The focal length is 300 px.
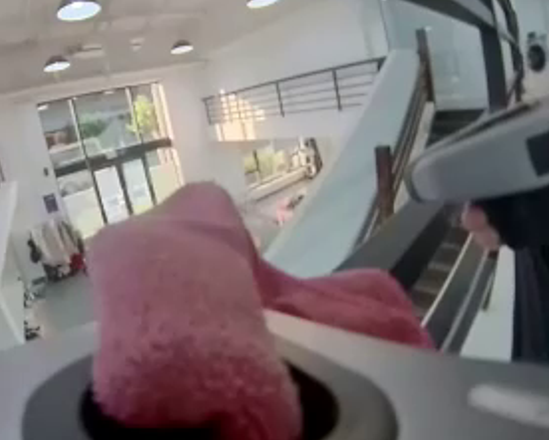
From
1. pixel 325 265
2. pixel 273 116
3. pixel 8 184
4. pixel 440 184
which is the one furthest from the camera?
pixel 273 116

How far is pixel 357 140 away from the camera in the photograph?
3094 millimetres

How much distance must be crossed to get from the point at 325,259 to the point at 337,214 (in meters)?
0.446

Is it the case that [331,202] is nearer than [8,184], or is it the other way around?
[331,202]

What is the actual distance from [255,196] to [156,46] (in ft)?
15.036

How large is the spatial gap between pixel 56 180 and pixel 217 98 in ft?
14.868

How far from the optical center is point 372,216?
325.5 centimetres

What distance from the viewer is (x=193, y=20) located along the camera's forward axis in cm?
592.9

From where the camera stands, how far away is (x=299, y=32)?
5307 millimetres

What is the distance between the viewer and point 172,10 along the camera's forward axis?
521.6cm

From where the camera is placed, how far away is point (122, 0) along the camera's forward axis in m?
4.145

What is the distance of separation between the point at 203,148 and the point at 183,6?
360.7 centimetres

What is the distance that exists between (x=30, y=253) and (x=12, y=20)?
4.988 m

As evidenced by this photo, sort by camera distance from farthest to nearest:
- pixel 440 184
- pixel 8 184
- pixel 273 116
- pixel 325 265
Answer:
pixel 273 116 > pixel 8 184 > pixel 325 265 > pixel 440 184

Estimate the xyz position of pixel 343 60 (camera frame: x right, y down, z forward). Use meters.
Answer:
(1.348, -2.777, 5.005)

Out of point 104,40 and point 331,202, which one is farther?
point 104,40

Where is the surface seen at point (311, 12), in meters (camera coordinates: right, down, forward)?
(0.901, -3.887, 5.020)

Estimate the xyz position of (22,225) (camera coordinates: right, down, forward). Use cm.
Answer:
(-541.7, 36.6, 513.2)

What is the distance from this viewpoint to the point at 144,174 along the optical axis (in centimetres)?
720.9

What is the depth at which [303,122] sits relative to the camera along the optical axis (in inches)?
233.52

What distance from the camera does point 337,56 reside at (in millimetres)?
5049

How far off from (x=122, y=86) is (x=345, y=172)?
5975mm
